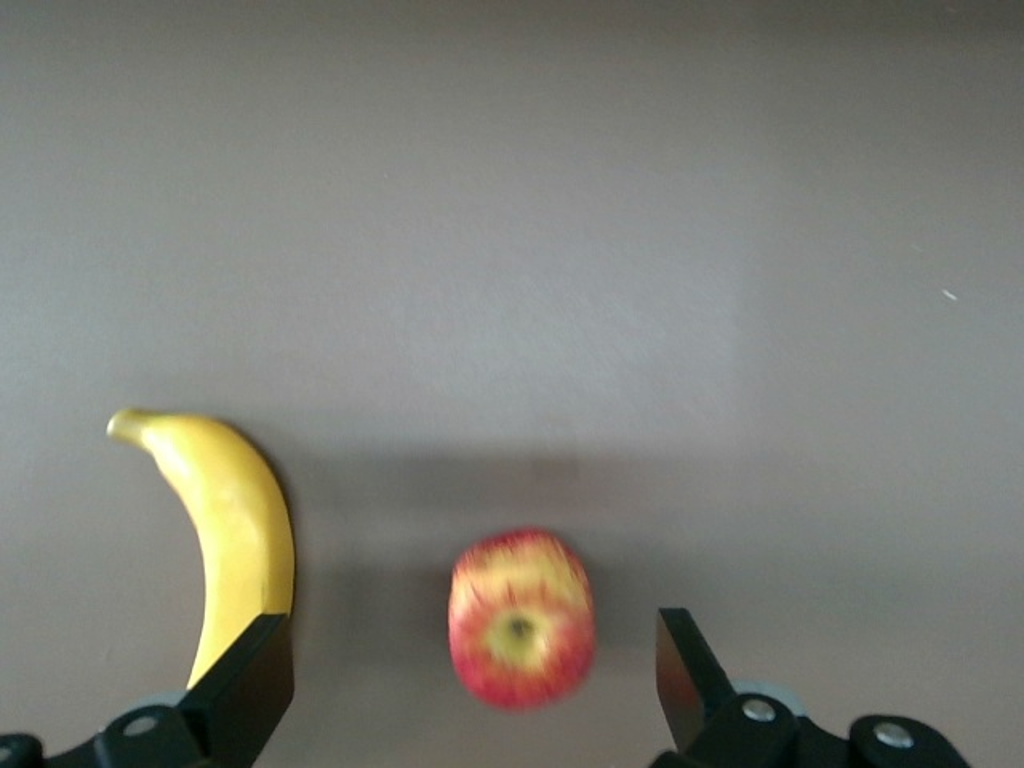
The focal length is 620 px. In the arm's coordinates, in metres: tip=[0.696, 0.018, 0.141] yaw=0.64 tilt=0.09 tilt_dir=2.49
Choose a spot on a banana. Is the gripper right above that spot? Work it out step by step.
Banana: at (226, 536)
Spot straight below the gripper: (504, 512)
Error right in the picture ≈ -0.129 m
Error up in the picture ≈ -0.004 m
Picture right, in the arm's axes = (cos(yaw), sin(yaw)) = (cos(0.64), sin(0.64)) = (0.802, 0.597)
Picture up, in the arm's axes = (-sin(yaw), cos(yaw)) = (-0.597, 0.802)
Move = error right * picture right + error up * picture up = -0.129 * (0.802, 0.597) + (-0.004) * (-0.597, 0.802) = (-0.101, -0.080) m
Goal = tip + move = (0.696, 0.018) + (-0.101, -0.080) = (0.595, -0.062) m
Distance to move = sqrt((-0.101)^2 + (-0.080)^2) = 0.129 m
Lined up (within 0.02 m)? 0.129 >= 0.02, so no
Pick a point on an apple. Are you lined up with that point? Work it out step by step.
Apple: at (520, 618)
Spot straight below the gripper: (504, 512)
Error right in the picture ≈ 0.008 m
Error up in the picture ≈ -0.036 m
Picture right, in the arm's axes = (cos(yaw), sin(yaw)) = (cos(0.64), sin(0.64)) = (0.802, 0.597)
Picture up, in the arm's axes = (-sin(yaw), cos(yaw)) = (-0.597, 0.802)
Move = error right * picture right + error up * picture up = 0.008 * (0.802, 0.597) + (-0.036) * (-0.597, 0.802) = (0.028, -0.024) m
Goal = tip + move = (0.696, 0.018) + (0.028, -0.024) = (0.724, -0.006) m
Distance to move = sqrt(0.028^2 + (-0.024)^2) = 0.037 m
Lined up (within 0.02 m)? 0.037 >= 0.02, so no
